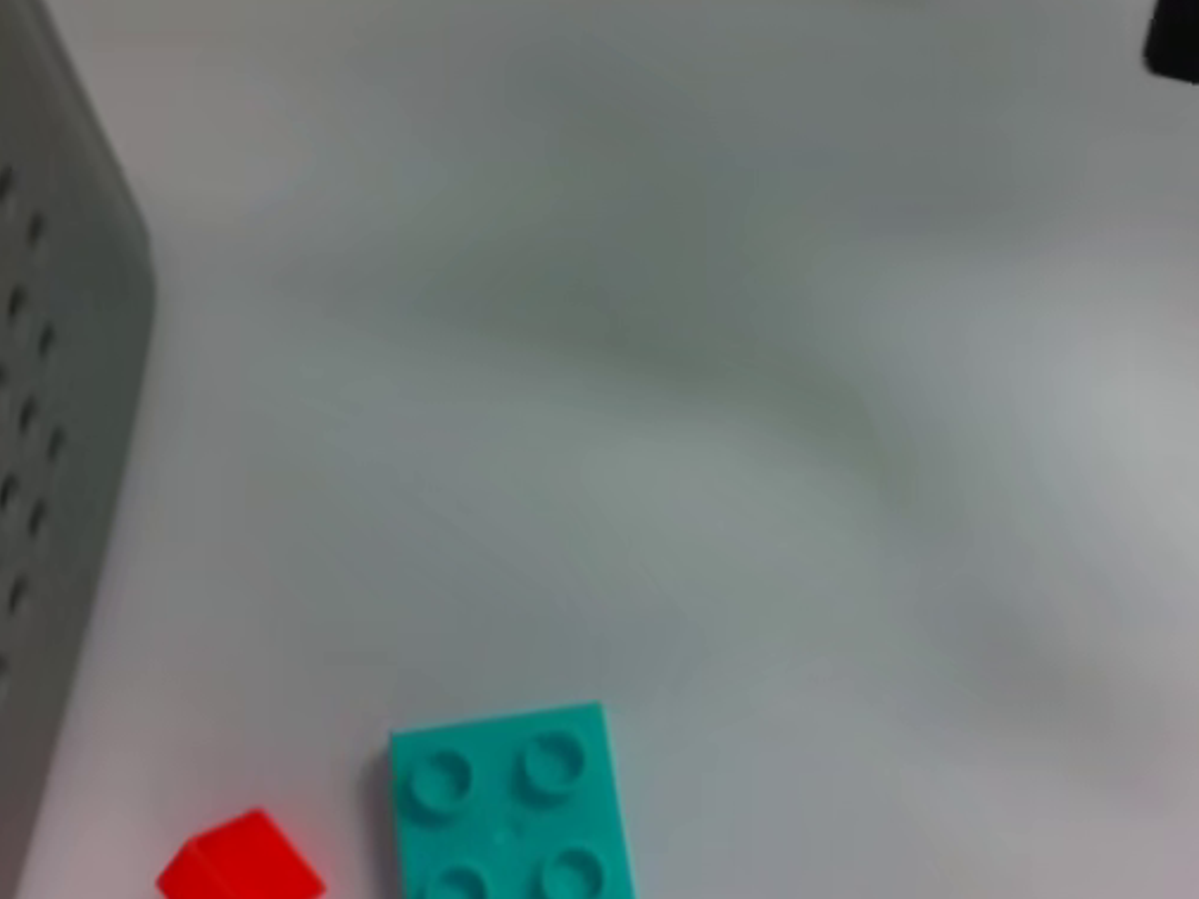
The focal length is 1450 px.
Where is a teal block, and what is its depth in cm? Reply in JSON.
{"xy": [510, 828], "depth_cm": 19.9}
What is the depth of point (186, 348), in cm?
23.7
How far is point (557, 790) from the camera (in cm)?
19.8
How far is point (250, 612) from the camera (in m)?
0.221
